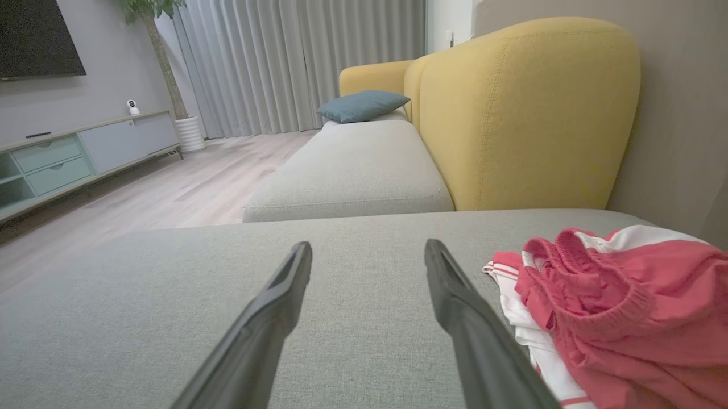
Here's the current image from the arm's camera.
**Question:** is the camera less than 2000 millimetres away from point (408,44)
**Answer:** no

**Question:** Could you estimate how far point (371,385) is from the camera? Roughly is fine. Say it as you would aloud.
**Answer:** two hundred thirty-five millimetres

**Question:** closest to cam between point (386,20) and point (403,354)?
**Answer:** point (403,354)

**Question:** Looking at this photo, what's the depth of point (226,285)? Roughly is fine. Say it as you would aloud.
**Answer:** three hundred sixty-seven millimetres

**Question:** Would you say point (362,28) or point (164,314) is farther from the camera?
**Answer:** point (362,28)

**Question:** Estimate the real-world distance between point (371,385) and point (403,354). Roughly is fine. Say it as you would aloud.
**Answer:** forty millimetres

